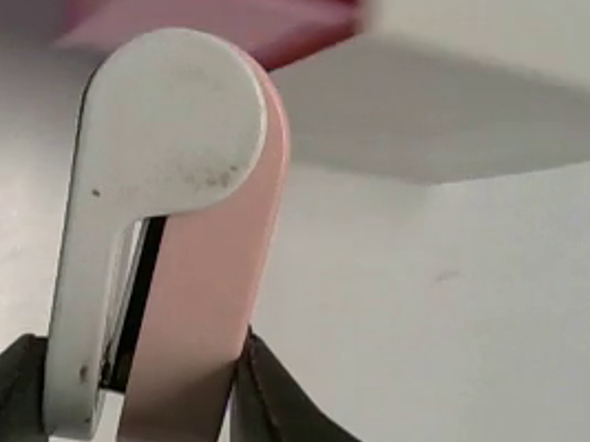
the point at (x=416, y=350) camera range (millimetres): 426
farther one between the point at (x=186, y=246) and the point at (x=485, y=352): point at (x=485, y=352)
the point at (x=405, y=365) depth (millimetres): 422
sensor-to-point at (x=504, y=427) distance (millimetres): 454
